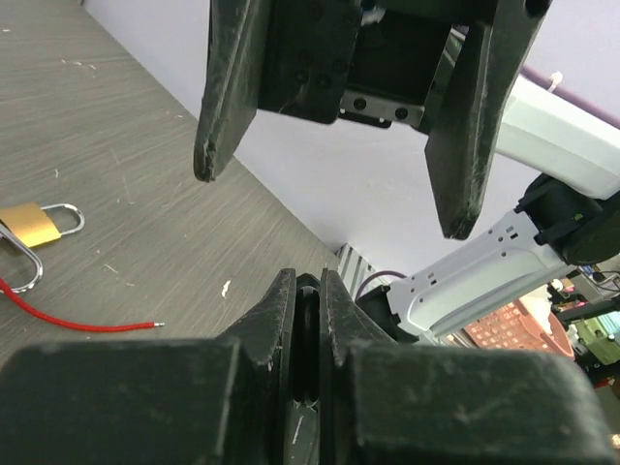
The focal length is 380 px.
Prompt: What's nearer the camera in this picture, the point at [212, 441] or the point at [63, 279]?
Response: the point at [212, 441]

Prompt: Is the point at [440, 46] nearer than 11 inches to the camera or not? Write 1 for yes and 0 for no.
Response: 1

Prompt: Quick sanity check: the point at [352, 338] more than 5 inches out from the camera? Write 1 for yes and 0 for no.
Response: 0

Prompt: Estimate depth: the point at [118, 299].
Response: 16.0 inches, roughly.

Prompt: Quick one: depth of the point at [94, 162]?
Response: The point at [94, 162] sits about 19.4 inches away.

